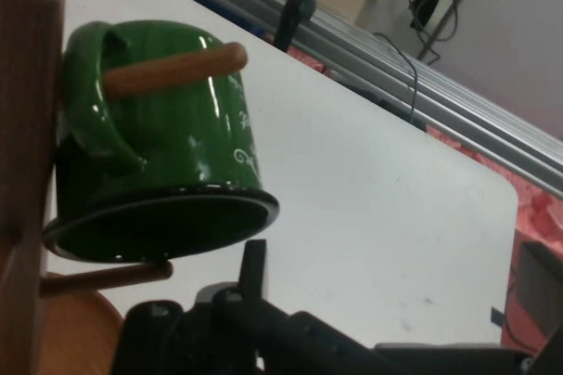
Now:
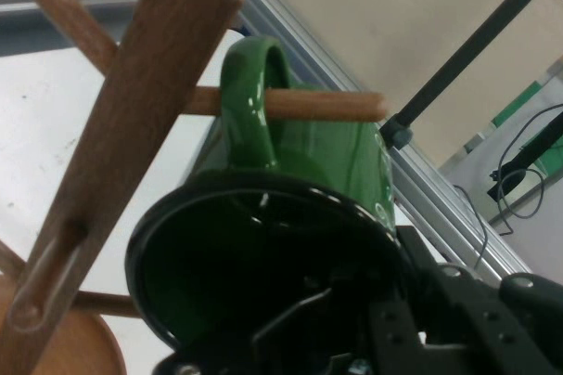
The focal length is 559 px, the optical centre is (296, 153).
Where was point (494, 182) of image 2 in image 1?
[412, 14]
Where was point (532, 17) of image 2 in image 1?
out of view
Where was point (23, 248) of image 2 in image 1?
out of view
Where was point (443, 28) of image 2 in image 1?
out of view
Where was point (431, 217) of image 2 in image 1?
[361, 71]
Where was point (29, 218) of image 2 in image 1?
out of view
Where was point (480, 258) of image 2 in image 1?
[416, 92]
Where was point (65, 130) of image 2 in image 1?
out of view
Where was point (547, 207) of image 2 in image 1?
[464, 22]
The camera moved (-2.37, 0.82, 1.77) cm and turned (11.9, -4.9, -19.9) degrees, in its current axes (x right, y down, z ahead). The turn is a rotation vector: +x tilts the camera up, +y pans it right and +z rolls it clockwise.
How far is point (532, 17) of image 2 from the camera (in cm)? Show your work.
In image 1: out of view, so can't triangulate
Depth by eye: about 76.7 cm
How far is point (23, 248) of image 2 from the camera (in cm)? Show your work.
In image 1: out of view, so can't triangulate
Depth by eye: about 41.1 cm
